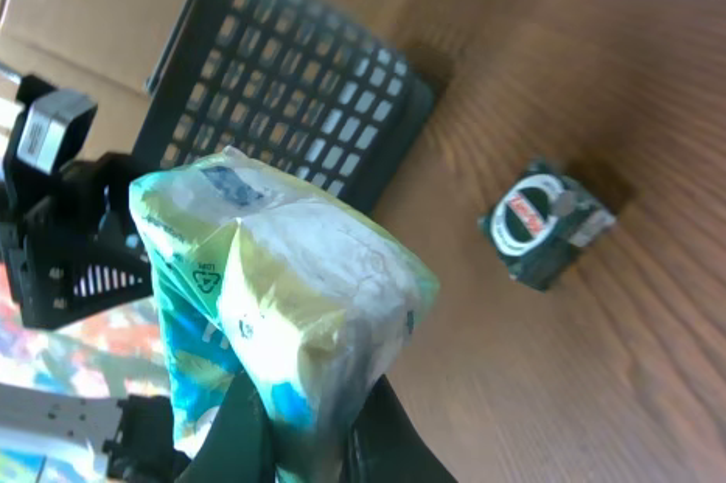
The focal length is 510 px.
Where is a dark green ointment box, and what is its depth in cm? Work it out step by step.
Location: (547, 218)
Opposite edges: (504, 262), (581, 185)
Span in pixels = √((581 − 504)² + (262 − 185)²) = 109 px
True span ≈ 6.3 cm
Depth = focal length × true span ÷ span in pixels = 510 × 6.3 ÷ 109 = 29.5 cm
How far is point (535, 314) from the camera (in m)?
0.307
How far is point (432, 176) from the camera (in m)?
0.496
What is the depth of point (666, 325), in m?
0.233
